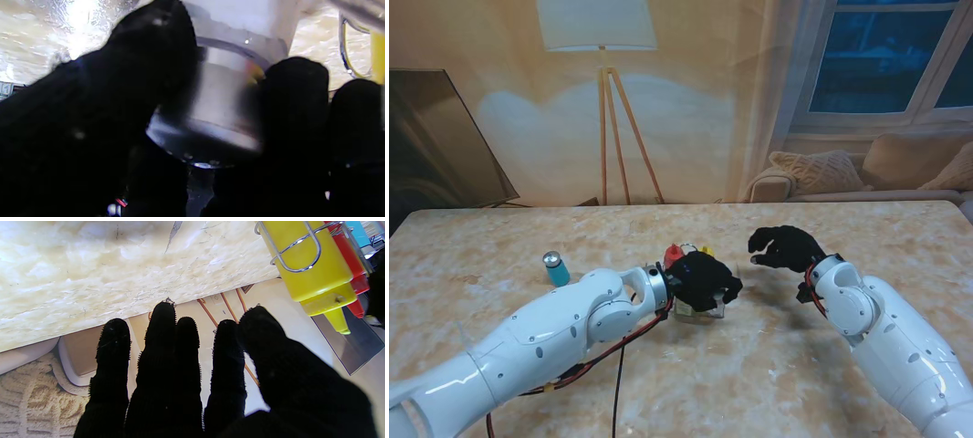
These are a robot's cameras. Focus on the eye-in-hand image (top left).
Say the depth of the spot at pixel (x=37, y=70). Give it in centimeters.
59.8 cm
So how far is the spot at pixel (x=328, y=43) from the spot at pixel (x=84, y=14) (centimeters)?
26.8 cm
how far away is the spot at pixel (x=0, y=56) from the camera in this shot
Give it in centimeters.
52.3 cm
What is the distance between the camera and the spot at pixel (x=328, y=43) (centimeters)?
33.8 cm
What is the distance between the camera and the spot at pixel (x=352, y=45) (centimeters)?
34.0 cm
